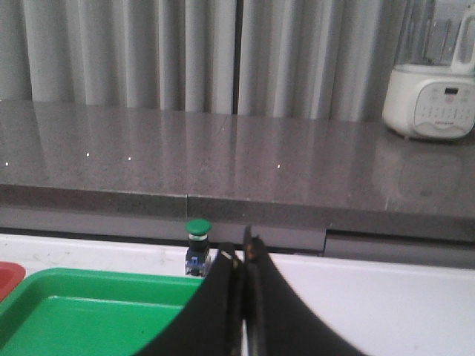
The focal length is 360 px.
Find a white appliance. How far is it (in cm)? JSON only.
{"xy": [429, 104], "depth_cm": 89.5}
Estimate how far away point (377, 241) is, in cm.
59.7
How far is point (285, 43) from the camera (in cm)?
107.9
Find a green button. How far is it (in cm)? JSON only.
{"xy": [198, 226], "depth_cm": 53.1}
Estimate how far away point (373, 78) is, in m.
1.119
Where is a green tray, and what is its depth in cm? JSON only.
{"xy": [63, 311], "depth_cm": 45.8}
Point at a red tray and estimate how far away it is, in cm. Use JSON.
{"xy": [12, 272], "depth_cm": 48.0}
